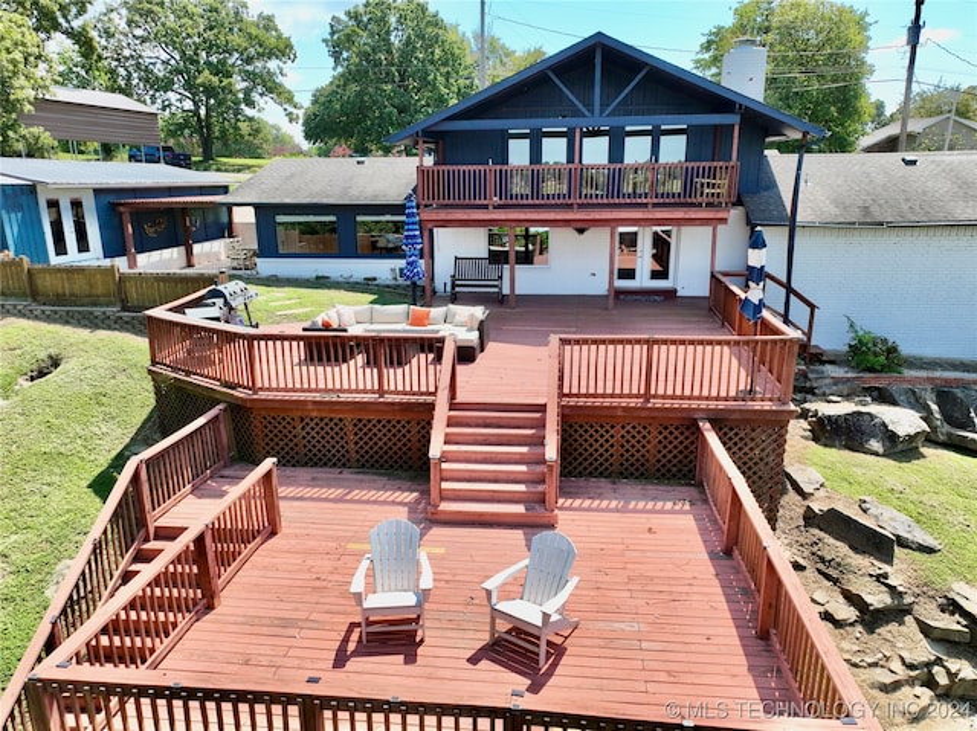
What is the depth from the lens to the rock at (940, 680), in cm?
847.7
